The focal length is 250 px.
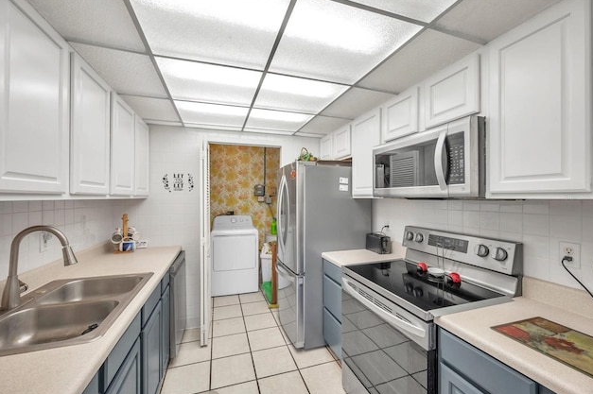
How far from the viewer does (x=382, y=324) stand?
1.45m

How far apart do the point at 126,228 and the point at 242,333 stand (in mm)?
1574

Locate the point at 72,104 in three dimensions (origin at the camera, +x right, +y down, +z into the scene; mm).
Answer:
(-1135, -469, 1247)

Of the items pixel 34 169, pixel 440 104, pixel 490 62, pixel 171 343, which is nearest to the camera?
pixel 34 169

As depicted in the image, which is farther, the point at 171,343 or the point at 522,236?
the point at 171,343

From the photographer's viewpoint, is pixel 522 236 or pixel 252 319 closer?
pixel 522 236

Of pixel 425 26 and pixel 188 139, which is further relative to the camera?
pixel 188 139

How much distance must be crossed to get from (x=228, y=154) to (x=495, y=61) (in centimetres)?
347

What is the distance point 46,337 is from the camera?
3.86 ft

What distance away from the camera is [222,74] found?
1.58 metres

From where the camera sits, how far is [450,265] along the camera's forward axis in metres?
1.69

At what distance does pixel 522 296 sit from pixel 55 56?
8.57ft

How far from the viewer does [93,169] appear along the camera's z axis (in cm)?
145

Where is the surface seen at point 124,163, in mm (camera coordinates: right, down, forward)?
(-1374, -264, 1970)

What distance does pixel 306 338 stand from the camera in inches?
88.6

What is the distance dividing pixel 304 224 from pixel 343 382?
122 centimetres

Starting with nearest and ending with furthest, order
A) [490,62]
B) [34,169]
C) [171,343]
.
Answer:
[34,169], [490,62], [171,343]

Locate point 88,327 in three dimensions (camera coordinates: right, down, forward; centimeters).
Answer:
(-106, 66, 125)

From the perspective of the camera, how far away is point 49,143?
106 cm

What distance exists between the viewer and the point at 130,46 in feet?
4.23

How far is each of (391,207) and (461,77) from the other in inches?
48.9

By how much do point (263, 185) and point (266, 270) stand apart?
1.36 m

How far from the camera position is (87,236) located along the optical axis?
2045mm
